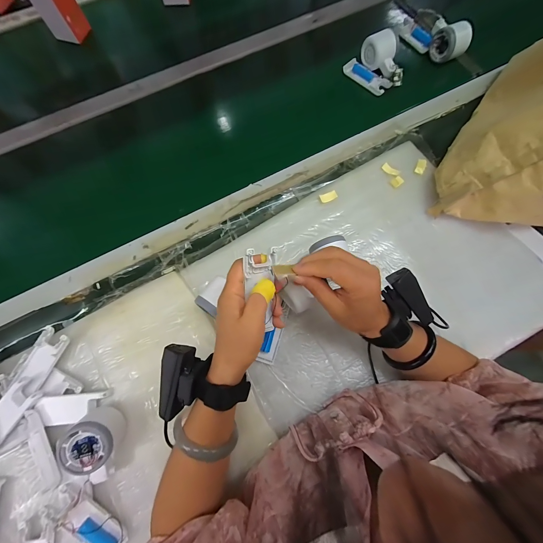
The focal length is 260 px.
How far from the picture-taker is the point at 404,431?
26.2 cm

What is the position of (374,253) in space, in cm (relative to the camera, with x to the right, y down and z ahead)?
(17.2, -3.0, 43.1)

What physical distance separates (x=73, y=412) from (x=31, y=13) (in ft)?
2.925

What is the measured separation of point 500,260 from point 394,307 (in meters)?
0.280

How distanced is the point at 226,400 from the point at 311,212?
327 mm

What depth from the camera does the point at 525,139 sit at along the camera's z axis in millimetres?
348

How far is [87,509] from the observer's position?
0.319m

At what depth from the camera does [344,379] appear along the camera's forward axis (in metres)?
0.388

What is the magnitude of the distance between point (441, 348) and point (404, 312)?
0.085 metres

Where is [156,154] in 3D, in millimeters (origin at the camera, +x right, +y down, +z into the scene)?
(-384, -389, 859)

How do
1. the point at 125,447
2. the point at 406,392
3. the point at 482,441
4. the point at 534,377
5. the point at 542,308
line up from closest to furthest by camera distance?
1. the point at 482,441
2. the point at 406,392
3. the point at 125,447
4. the point at 542,308
5. the point at 534,377

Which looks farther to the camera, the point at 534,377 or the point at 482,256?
the point at 534,377

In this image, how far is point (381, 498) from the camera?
0.199 m

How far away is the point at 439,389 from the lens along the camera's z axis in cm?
27.3

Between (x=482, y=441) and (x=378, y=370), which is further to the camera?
(x=378, y=370)

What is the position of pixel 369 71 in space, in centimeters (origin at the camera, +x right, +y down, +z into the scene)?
(20.7, -42.1, 54.3)

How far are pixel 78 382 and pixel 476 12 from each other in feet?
5.138

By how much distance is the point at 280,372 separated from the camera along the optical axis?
391 millimetres

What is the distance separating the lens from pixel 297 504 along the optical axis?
0.758 ft

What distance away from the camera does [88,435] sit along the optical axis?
31.2 cm

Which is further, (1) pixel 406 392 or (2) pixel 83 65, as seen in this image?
(2) pixel 83 65

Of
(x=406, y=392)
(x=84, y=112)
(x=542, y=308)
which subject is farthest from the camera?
(x=84, y=112)

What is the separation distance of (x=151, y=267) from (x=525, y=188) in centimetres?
57.3
